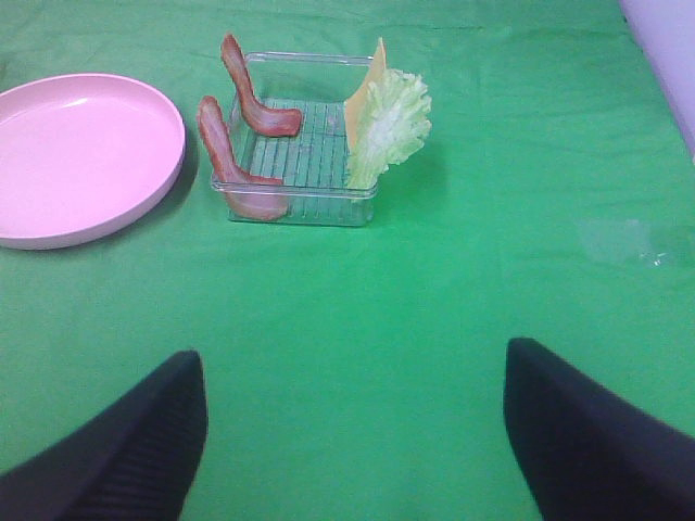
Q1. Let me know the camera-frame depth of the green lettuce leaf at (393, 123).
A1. 17.1 inches.

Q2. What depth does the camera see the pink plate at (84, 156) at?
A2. 19.2 inches.

